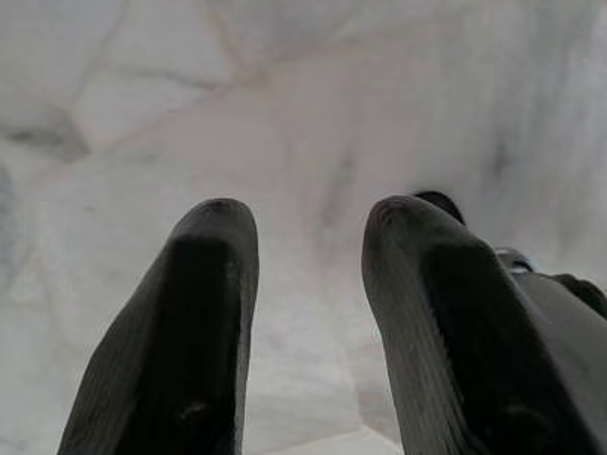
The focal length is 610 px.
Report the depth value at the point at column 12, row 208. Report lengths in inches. 27.4 in
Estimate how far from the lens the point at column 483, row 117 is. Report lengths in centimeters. 63.7 cm
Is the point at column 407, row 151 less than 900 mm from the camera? Yes
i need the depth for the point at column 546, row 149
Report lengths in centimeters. 63.5 cm
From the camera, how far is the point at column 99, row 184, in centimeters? 68.3 cm
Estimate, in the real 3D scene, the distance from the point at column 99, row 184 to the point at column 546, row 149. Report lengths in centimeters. 48.9 cm
